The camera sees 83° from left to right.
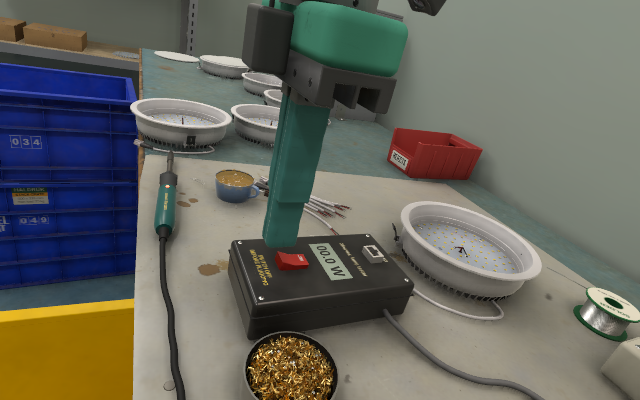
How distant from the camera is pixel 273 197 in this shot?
278 millimetres

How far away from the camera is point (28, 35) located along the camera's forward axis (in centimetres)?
157.4

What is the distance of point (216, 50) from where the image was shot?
2261 mm

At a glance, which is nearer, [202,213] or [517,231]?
[202,213]

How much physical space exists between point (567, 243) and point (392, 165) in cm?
34.4

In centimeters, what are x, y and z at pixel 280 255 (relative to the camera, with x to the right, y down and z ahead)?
(-3.4, 4.8, 31.6)

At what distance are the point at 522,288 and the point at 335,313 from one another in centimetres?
27.5

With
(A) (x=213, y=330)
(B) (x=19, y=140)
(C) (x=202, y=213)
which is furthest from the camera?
(B) (x=19, y=140)

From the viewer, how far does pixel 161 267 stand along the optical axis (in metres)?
0.33

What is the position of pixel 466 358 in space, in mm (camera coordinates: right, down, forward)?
(131, 141, 326)

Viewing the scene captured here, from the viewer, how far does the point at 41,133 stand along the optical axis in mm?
1045

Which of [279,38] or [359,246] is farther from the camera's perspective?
[359,246]

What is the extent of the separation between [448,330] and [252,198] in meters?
0.30

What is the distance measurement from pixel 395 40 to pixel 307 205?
34.6 centimetres

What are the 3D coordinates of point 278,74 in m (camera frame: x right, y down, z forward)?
(-0.025, -0.077, 0.223)

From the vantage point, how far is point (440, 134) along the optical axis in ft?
2.73

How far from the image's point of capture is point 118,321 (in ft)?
1.73

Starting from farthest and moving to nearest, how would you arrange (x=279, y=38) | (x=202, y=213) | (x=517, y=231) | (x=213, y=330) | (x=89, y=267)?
(x=89, y=267), (x=517, y=231), (x=202, y=213), (x=213, y=330), (x=279, y=38)

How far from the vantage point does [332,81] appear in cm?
18.6

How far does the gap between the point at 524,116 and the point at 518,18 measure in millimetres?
199

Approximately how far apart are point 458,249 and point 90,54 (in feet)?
6.13

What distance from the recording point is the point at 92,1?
1.92 m

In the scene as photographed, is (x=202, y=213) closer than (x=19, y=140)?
Yes
